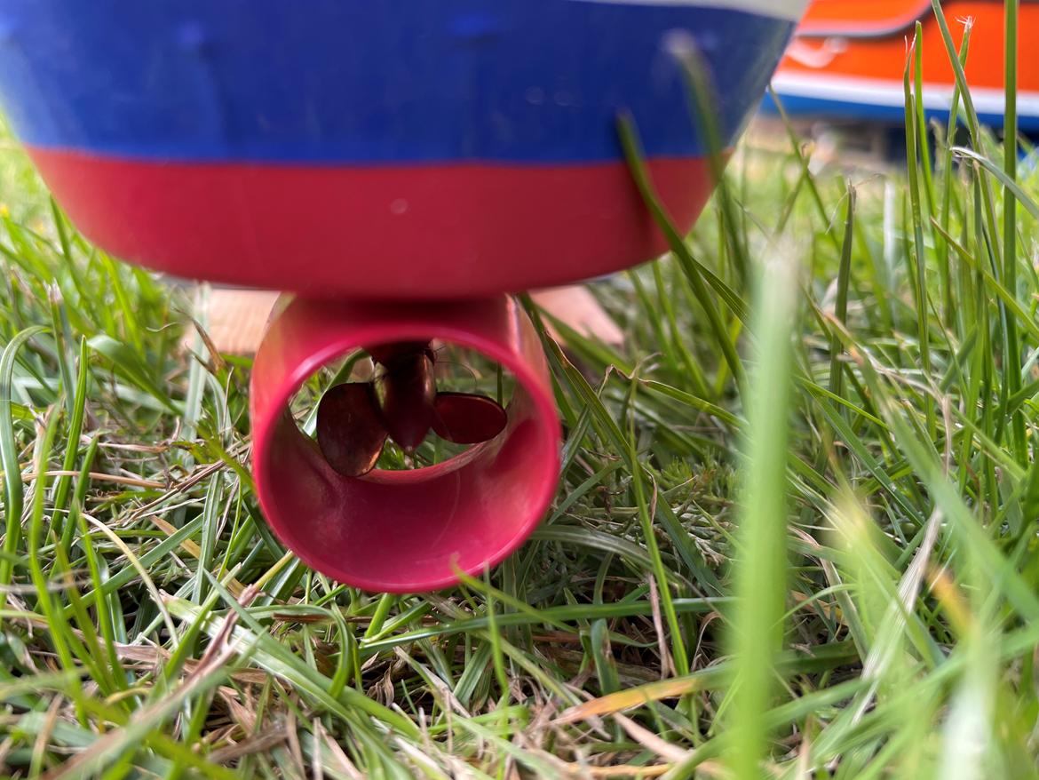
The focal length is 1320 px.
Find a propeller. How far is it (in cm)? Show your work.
Pixel: (400, 412)
Edges: (317, 425), (500, 403)
Size in pixels = sqrt((500 - 317)^2 + (425 - 403)^2) = 184 px
Real size: about 3.3 cm
Depth = focal length * real size / size in pixels = 1320 * 3.3 / 184 = 23.7 cm
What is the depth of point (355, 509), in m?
0.24
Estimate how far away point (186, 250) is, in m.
0.19
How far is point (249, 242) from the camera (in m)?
0.19
